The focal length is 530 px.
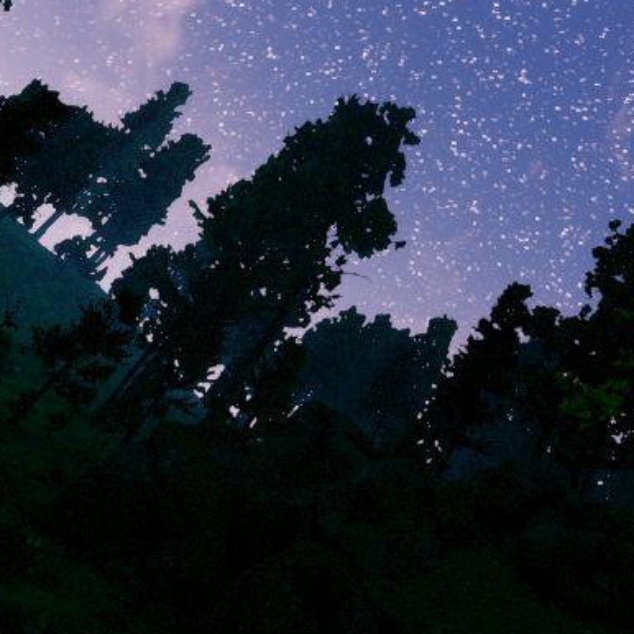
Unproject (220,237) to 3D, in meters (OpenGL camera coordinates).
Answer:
(-14.48, 12.43, -78.57)

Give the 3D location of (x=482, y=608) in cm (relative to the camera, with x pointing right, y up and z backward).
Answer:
(597, -1040, -1990)

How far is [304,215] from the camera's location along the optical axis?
72200mm

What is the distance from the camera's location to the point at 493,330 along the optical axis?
3978 cm

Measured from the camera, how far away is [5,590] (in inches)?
461

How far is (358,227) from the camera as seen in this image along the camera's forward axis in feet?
223

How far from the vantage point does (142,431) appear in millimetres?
71297

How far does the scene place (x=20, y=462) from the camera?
25.9 metres

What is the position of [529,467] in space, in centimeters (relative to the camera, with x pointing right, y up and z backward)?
(1006, -694, -2548)

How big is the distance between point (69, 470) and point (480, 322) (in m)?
28.9

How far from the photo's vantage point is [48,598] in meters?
12.7

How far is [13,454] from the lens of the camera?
90.3 feet

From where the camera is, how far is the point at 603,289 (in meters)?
53.8
